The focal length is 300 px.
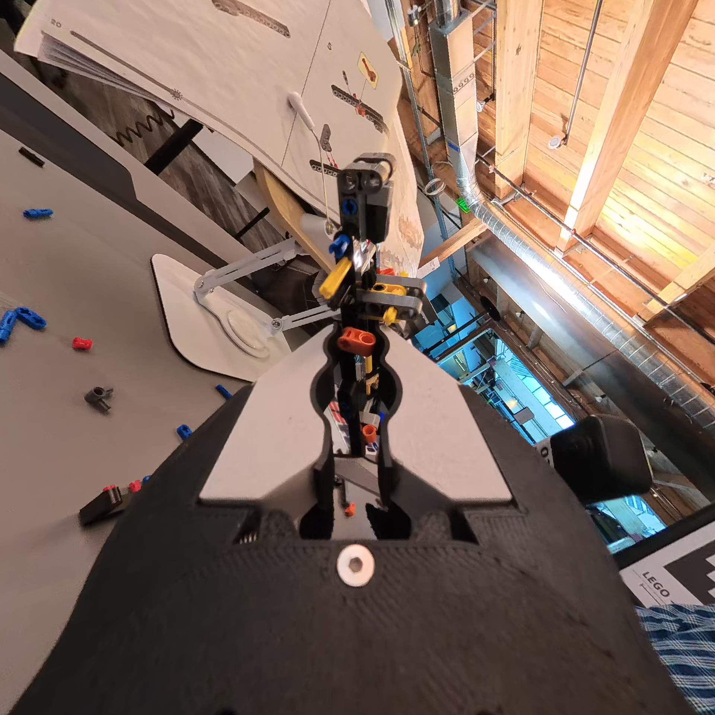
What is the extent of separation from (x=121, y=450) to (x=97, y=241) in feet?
0.700

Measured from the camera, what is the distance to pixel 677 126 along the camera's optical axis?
2.341 m

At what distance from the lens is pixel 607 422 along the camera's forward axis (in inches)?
6.78

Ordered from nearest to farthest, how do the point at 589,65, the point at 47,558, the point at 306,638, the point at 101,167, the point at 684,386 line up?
the point at 306,638 → the point at 47,558 → the point at 101,167 → the point at 589,65 → the point at 684,386

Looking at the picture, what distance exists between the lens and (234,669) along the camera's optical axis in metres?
0.039

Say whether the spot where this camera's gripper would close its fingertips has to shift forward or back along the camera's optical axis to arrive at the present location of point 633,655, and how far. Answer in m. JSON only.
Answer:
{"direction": "back", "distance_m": 0.109}

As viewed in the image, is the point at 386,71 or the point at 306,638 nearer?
the point at 306,638

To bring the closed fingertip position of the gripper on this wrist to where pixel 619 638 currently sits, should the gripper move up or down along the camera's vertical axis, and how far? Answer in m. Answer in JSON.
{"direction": "down", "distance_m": 0.057}

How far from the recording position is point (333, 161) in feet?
0.844

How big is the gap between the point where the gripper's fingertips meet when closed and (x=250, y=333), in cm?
28.8

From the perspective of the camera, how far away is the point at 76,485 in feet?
0.510

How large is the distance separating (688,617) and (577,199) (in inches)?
157.66

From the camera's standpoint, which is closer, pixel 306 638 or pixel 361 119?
pixel 306 638

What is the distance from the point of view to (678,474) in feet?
14.181

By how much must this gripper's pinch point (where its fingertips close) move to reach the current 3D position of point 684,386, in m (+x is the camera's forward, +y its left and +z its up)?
(2.752, -3.163, -0.295)

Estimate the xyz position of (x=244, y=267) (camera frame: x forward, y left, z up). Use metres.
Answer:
(0.325, 0.122, 0.098)

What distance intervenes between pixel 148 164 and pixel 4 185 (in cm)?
186.1

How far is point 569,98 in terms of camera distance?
2.962 metres

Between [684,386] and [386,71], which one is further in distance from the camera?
[684,386]

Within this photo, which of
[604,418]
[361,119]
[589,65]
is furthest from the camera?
[589,65]

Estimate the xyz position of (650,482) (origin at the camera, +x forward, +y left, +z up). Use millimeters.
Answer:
(158, -154, -66)

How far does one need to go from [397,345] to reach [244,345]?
0.998 ft

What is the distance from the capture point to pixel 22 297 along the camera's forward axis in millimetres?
190

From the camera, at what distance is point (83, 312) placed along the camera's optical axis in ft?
0.725

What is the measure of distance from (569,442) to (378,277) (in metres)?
0.166

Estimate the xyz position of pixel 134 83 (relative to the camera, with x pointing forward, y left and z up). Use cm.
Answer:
(17.1, 12.7, 15.6)

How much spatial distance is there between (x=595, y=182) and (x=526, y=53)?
4.614 ft
